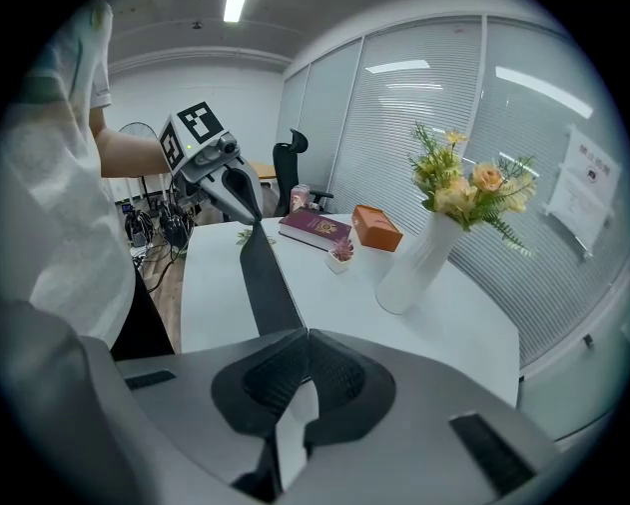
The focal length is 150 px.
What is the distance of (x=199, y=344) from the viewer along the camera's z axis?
0.608ft

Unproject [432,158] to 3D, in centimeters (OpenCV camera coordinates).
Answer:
(18.1, -14.4, 17.5)

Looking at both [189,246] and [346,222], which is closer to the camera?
[189,246]

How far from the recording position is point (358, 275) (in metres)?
0.409

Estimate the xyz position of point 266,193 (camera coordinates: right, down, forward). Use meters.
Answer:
(-1.042, -1.265, 3.014)

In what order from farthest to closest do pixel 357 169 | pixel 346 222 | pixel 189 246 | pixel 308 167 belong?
pixel 308 167, pixel 357 169, pixel 346 222, pixel 189 246

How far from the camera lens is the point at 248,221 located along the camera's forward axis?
214 millimetres

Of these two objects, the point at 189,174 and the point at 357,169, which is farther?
the point at 357,169

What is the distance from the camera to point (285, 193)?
1121mm

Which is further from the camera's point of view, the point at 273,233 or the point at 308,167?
the point at 308,167

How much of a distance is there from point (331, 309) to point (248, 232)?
25.9 cm

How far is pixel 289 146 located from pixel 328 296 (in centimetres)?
118.1

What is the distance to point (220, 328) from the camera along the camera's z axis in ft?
0.714

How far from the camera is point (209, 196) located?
0.607 feet

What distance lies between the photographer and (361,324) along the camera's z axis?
0.287 metres

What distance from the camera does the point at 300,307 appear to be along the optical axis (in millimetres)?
294

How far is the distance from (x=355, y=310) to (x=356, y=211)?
49.4 centimetres

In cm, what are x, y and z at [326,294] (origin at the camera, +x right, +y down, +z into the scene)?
(2.7, 9.6, 33.4)

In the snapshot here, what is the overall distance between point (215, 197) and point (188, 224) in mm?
1460

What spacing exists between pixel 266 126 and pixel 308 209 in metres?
2.617

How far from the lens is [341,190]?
147.4 centimetres

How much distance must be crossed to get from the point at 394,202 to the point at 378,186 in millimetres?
198

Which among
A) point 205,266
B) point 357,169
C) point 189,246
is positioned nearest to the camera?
point 205,266
